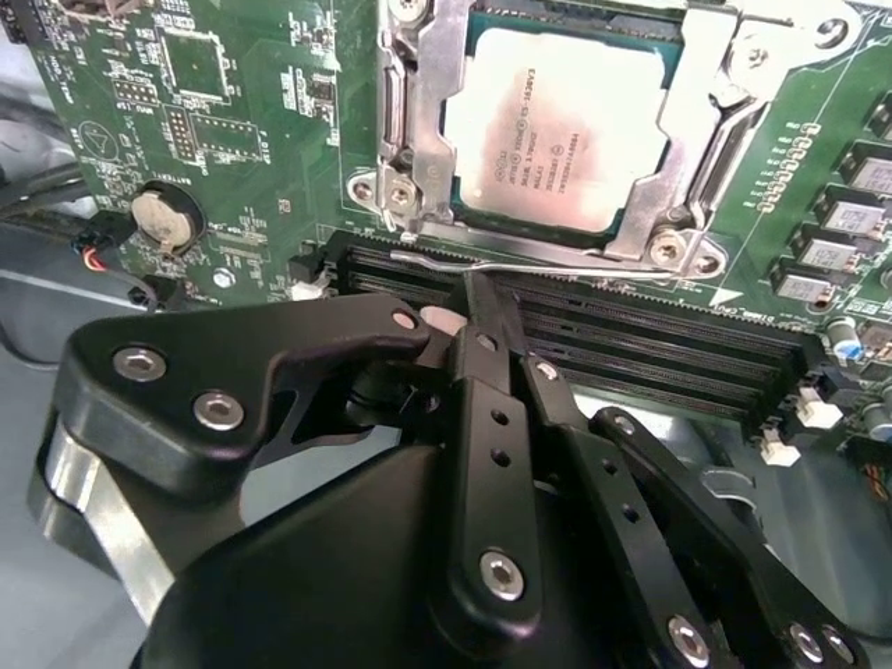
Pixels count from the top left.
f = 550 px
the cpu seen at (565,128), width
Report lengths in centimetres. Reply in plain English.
In reality, the cpu seen at (565,128) is 5 cm wide.
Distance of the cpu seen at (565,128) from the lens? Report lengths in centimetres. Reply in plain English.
Measured from the camera, the cpu seen at (565,128) is 12 cm away.
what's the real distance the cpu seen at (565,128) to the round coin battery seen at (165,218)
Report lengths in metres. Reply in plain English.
distance from the cpu seen at (565,128) to the round coin battery seen at (165,218) is roughly 0.13 m
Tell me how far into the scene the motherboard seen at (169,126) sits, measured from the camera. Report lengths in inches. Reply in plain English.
In camera coordinates, the motherboard seen at (169,126) has a depth of 6 in.
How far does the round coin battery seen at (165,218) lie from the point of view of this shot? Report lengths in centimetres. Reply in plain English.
The distance between the lens and the round coin battery seen at (165,218) is 17 cm.
